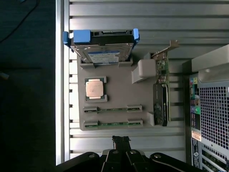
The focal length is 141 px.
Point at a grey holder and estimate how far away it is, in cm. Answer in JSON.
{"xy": [118, 89], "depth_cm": 36.5}
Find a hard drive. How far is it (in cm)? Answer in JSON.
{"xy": [104, 54], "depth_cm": 26.8}
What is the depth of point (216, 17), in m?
0.39
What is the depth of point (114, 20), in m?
0.39
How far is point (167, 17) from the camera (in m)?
0.39
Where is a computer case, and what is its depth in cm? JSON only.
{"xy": [211, 107], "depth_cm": 28.3}
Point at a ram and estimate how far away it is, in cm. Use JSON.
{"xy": [113, 124], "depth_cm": 34.7}
